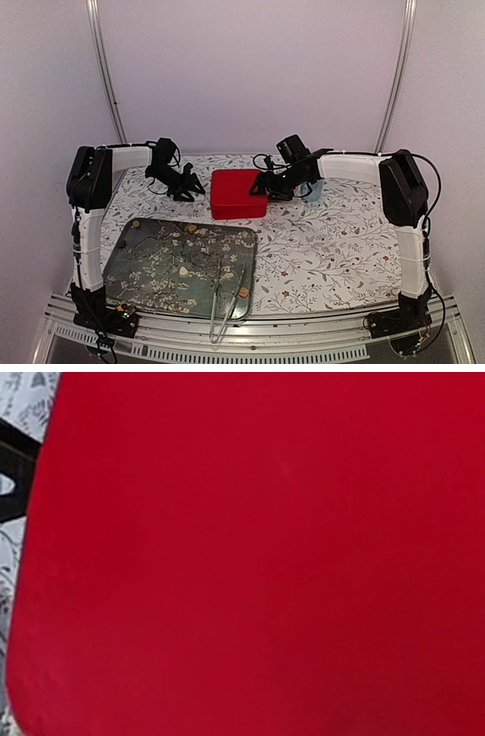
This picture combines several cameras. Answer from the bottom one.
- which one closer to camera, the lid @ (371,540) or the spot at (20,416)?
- the lid @ (371,540)
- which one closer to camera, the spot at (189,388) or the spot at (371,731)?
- the spot at (371,731)
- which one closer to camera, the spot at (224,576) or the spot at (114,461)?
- the spot at (224,576)
